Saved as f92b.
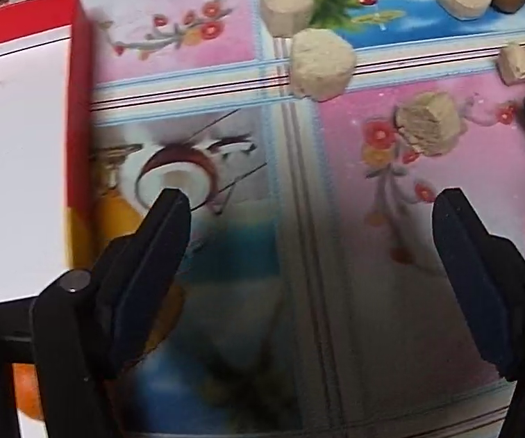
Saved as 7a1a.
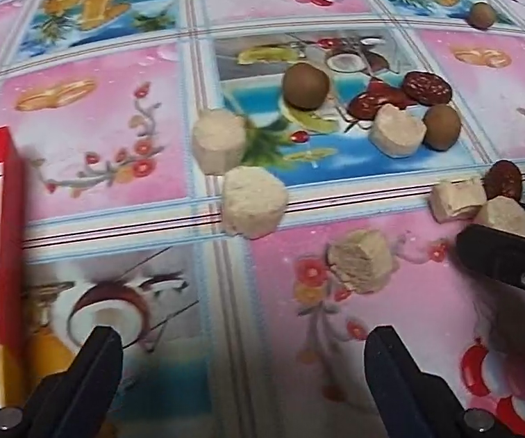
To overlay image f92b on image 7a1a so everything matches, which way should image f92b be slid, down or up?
down
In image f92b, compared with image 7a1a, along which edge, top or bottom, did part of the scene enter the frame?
bottom
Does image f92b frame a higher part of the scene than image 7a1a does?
no
